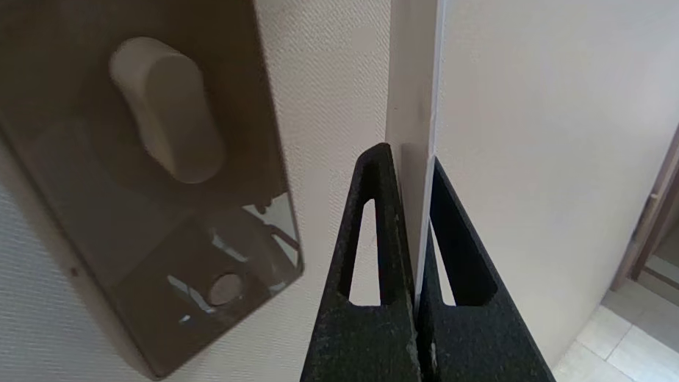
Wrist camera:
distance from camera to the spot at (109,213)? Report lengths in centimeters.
15.5cm
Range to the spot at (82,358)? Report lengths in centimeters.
19.6cm
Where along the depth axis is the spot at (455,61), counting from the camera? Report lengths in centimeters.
27.2cm
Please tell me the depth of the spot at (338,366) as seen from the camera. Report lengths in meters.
0.075m
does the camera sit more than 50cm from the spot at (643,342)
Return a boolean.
True
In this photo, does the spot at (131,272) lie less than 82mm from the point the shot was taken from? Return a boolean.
False
